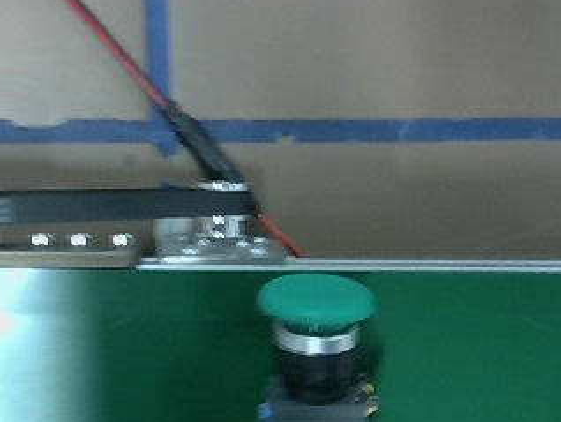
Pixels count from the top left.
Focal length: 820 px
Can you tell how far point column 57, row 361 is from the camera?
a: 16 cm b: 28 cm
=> b
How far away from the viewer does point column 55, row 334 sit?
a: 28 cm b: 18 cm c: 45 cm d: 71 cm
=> a
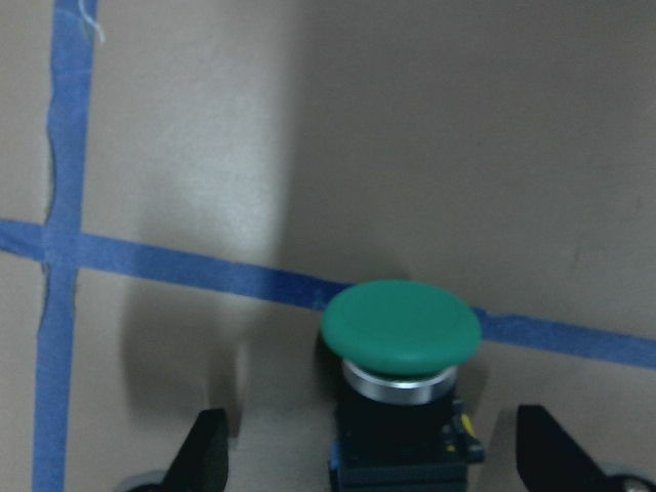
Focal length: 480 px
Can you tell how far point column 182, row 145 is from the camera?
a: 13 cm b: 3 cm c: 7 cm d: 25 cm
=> a
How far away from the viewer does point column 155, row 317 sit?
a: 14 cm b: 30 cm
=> a
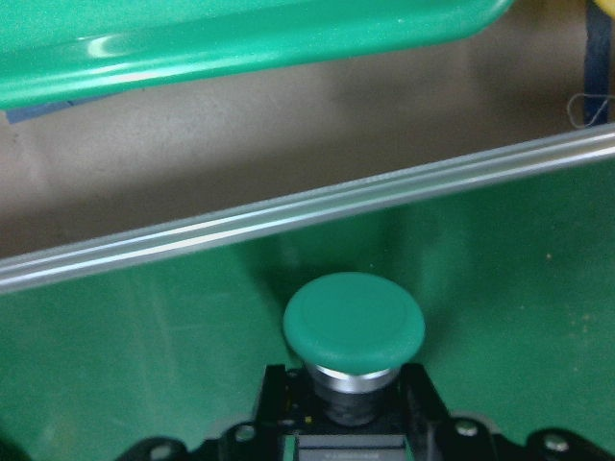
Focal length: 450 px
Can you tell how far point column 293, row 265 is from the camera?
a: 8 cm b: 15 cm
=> b
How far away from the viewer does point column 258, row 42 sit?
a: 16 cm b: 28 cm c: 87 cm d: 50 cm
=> a
